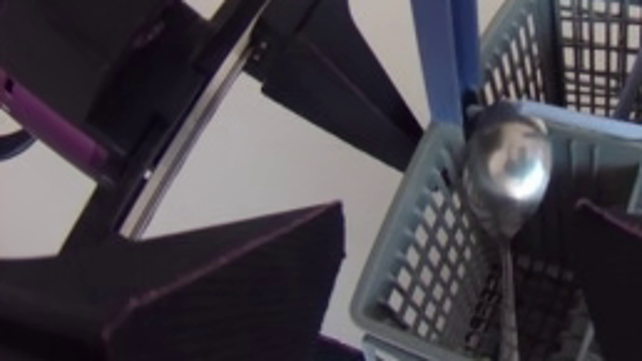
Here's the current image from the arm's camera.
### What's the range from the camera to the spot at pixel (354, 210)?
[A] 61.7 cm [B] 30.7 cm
B

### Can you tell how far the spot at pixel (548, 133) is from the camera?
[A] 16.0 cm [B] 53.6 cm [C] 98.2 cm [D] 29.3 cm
A

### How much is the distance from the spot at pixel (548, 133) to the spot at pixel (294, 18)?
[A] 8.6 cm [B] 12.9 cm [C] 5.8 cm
A

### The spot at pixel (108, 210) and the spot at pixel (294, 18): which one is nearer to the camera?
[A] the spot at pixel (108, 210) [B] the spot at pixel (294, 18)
A

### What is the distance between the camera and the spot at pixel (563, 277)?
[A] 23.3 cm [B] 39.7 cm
A

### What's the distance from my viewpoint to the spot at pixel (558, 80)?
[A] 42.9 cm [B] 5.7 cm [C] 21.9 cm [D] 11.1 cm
C

